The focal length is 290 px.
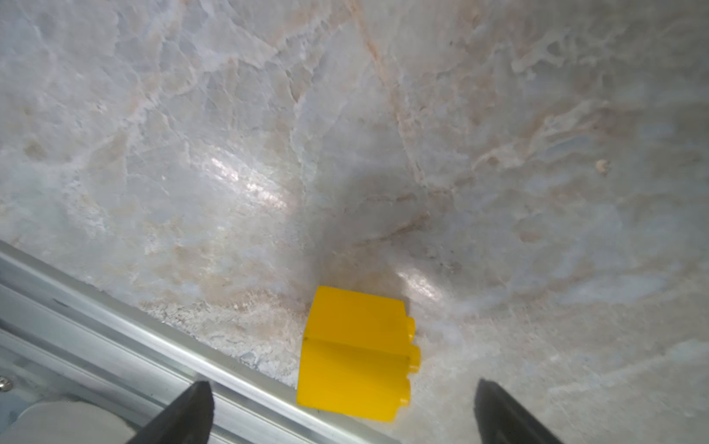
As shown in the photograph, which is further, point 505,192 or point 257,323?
point 257,323

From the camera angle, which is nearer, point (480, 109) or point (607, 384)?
point (480, 109)

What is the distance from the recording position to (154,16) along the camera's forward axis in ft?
0.326

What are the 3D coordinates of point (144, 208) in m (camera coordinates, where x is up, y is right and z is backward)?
(0.005, -0.090, -0.122)

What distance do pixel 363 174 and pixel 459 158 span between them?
3.5cm

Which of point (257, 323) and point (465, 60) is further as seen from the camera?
point (257, 323)

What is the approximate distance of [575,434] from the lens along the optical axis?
146mm

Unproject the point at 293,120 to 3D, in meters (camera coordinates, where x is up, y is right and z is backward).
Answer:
(0.035, -0.023, -0.107)

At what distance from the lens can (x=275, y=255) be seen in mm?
125

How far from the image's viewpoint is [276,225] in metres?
0.120

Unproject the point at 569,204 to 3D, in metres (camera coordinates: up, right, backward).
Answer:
(0.006, 0.079, -0.111)

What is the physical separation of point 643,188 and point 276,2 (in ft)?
0.460

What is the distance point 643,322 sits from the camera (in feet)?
0.407

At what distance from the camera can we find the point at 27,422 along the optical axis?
148 millimetres

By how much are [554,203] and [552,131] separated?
0.025 meters

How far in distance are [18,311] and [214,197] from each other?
0.134m

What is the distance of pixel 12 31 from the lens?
10.3 cm

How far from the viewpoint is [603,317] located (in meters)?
0.125

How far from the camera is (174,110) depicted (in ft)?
0.357

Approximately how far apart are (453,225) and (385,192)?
0.097 feet

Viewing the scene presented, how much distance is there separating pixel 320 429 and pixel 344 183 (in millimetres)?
130
